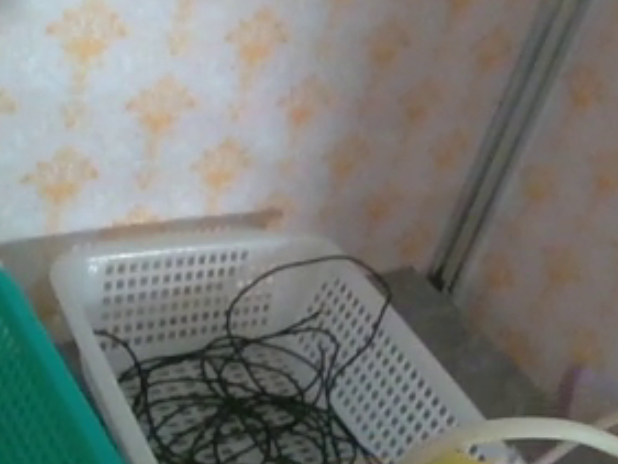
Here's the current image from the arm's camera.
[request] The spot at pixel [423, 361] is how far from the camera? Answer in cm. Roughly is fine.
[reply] Close to 72 centimeters.
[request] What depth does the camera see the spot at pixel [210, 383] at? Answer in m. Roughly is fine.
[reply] Around 0.76 meters.
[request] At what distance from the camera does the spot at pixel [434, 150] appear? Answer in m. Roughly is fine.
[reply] 0.93 meters from the camera.
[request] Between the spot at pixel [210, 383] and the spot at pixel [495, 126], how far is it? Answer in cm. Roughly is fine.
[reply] About 43 centimeters.
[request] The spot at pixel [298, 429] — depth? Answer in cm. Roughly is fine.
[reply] 74 centimeters.
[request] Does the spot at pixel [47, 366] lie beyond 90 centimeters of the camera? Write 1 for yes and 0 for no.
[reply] 0
